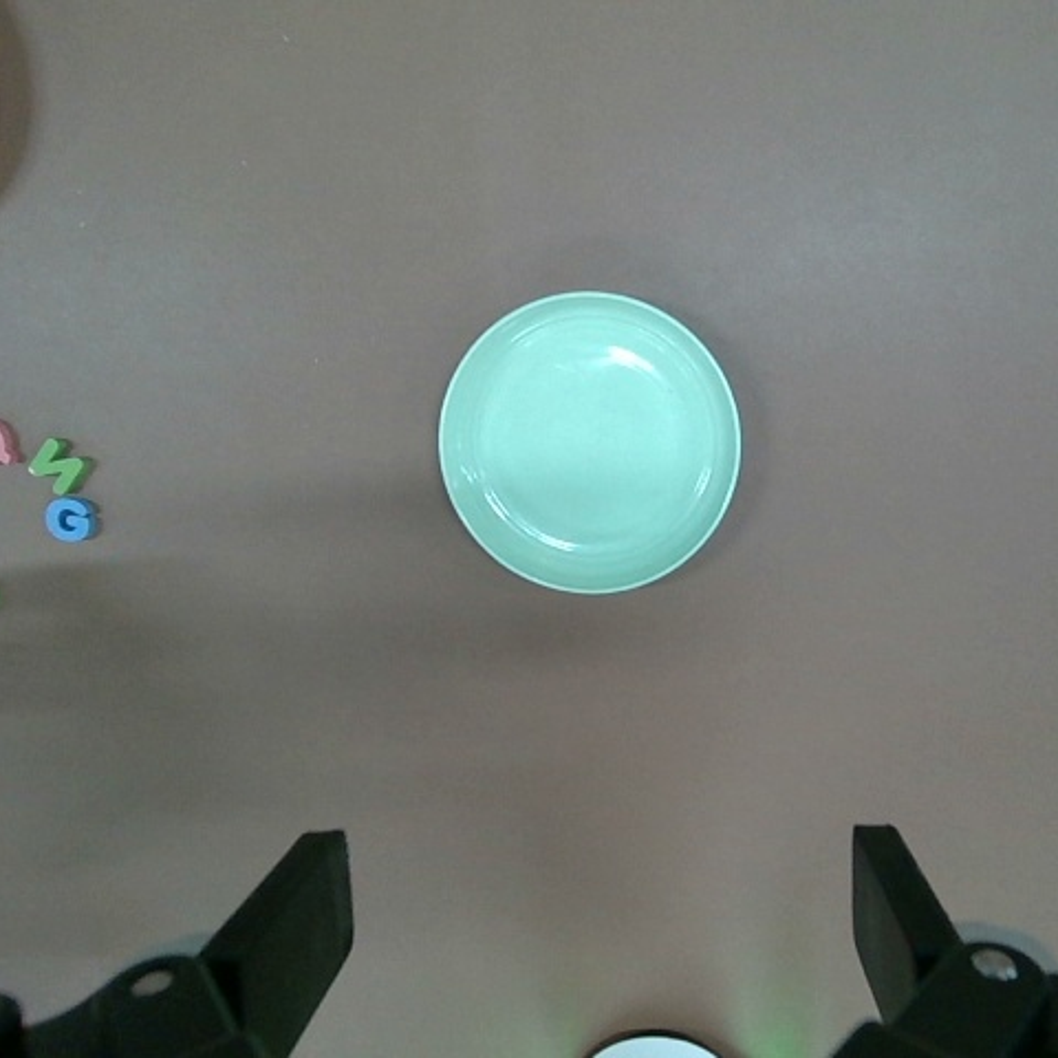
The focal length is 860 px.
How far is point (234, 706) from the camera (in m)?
0.632
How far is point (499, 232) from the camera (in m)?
0.557
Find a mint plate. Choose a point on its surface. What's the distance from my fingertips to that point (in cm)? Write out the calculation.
Where the fingertips would meet: at (601, 843), depth ~ 16.4 cm
Mint plate: at (589, 441), depth ~ 58.1 cm
Ahead = object depth - fingertip depth = 58.1 - 16.4 = 41.7 cm
Right of the fingertips ~ -3.5 cm
Down from the fingertips ~ -12.1 cm
Straight-line distance = sqrt(ahead**2 + right**2 + down**2) = sqrt(41.7**2 + (-3.5)**2 + (-12.1)**2) = 43.6 cm
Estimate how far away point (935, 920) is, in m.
0.116
